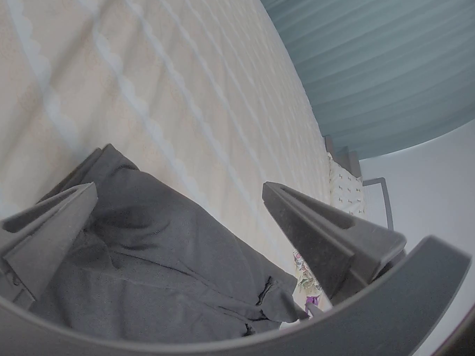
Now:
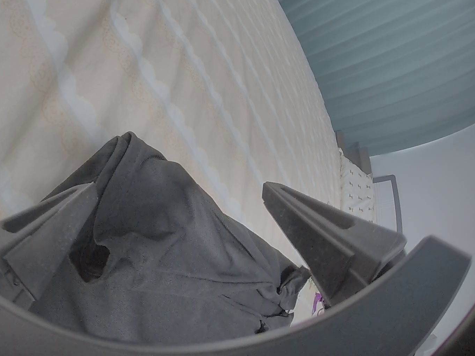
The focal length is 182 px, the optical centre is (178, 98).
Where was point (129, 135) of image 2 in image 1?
[108, 150]
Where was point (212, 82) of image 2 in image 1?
[192, 96]
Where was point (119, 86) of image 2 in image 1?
[100, 104]
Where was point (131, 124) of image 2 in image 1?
[111, 138]
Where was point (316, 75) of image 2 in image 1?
[305, 82]
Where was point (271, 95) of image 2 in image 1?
[254, 105]
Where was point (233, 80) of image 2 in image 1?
[214, 93]
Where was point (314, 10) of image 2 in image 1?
[302, 18]
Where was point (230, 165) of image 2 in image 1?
[209, 175]
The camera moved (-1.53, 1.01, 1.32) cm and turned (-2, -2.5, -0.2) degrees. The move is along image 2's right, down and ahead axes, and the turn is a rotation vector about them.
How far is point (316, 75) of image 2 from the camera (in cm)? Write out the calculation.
Match in image 1: (305, 82)
Lens distortion: too large to triangulate
Depth ~ 128.9 cm
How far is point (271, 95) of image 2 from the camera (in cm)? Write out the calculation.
Match in image 1: (254, 105)
Lens distortion: too large to triangulate
Depth ~ 37.3 cm
